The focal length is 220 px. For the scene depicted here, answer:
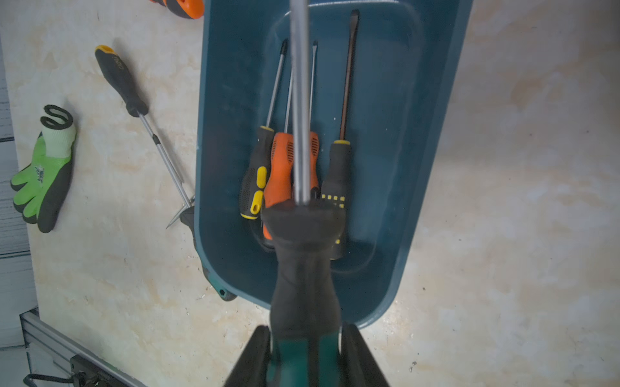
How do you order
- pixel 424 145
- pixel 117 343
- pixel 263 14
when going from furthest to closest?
pixel 117 343, pixel 263 14, pixel 424 145

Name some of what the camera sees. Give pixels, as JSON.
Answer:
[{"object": "screwdriver", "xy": [304, 267]}]

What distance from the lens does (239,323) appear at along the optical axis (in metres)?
0.272

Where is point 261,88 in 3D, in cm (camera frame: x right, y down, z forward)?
(-4.3, -10.4, 20.8)

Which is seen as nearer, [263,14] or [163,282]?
[263,14]

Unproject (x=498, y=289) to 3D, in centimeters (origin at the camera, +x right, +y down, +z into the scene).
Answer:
(15.1, 6.1, 17.0)

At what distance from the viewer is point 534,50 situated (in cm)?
14.5

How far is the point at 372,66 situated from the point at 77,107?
16.77 inches

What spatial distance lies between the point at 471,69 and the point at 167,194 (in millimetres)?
339

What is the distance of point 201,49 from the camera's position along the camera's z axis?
0.239 metres

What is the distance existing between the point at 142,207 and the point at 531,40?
1.402ft

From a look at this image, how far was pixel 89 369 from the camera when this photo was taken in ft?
1.303

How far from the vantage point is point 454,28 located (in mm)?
104

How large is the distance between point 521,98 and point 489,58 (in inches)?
1.34

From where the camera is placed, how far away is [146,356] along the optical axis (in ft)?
1.155

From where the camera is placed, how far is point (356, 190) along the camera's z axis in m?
0.195

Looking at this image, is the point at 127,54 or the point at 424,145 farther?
the point at 127,54

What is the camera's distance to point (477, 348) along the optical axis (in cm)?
18.0
